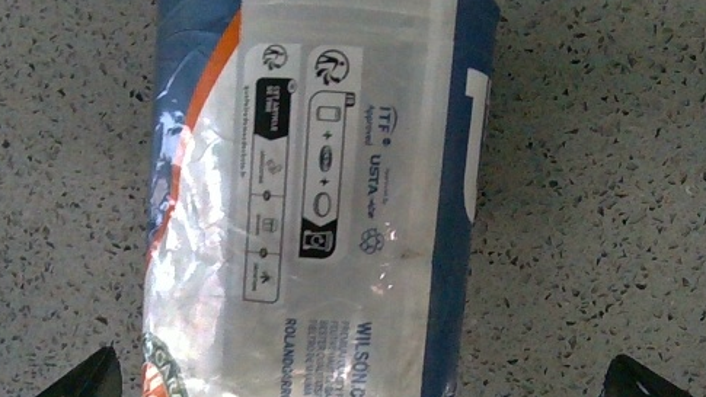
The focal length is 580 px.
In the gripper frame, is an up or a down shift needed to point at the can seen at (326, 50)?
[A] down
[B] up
[B] up
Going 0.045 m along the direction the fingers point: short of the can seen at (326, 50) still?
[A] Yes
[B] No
[B] No
